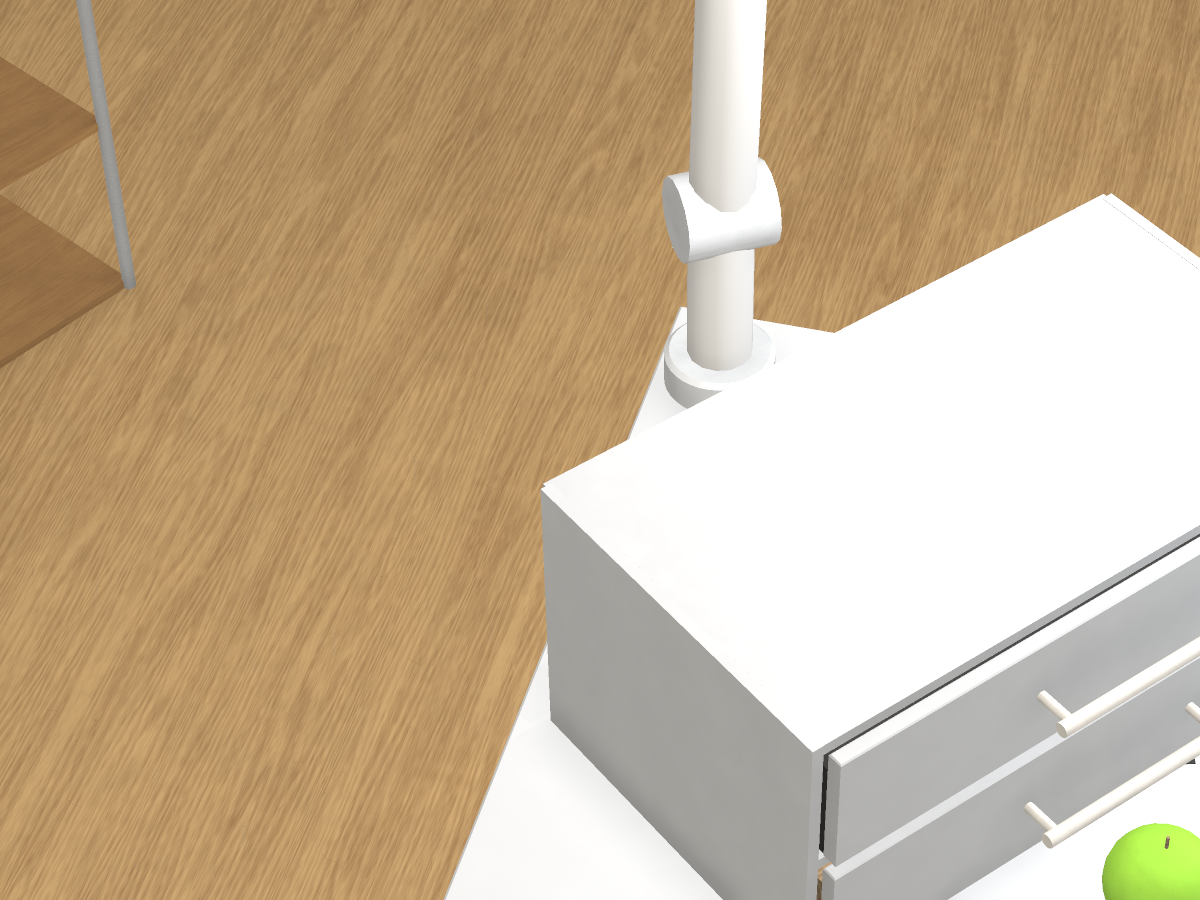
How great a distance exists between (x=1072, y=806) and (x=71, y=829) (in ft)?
4.411

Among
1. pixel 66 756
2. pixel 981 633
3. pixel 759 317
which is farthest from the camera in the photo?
pixel 759 317

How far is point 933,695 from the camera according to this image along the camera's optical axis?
6.370ft

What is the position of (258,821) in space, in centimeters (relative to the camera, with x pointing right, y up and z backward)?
(-34.7, -37.7, -315.0)

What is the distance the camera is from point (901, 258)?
376.9cm

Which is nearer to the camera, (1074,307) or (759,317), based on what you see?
(1074,307)

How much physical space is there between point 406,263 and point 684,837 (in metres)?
1.759

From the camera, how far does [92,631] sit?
3345mm

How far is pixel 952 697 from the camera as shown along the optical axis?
1940mm

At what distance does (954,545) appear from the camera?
2.021 meters

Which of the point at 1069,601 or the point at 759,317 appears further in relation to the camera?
the point at 759,317

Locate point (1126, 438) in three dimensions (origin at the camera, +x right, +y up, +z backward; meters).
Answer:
(0.355, 0.008, -2.091)

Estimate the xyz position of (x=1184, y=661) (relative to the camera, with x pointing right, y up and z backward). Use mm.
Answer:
(381, -138, -2022)

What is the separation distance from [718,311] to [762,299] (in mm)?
1328

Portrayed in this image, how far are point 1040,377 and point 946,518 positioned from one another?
0.510 feet

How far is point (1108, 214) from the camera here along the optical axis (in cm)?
226.1

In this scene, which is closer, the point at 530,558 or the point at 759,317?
the point at 530,558

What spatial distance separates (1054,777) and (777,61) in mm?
2109

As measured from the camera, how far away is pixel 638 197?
12.672ft

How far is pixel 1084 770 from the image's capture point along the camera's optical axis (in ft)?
6.900

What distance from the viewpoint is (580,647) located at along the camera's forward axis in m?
2.124

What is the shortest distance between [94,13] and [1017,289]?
2241 millimetres

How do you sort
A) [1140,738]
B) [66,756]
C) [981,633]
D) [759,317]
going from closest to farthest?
[981,633]
[1140,738]
[66,756]
[759,317]
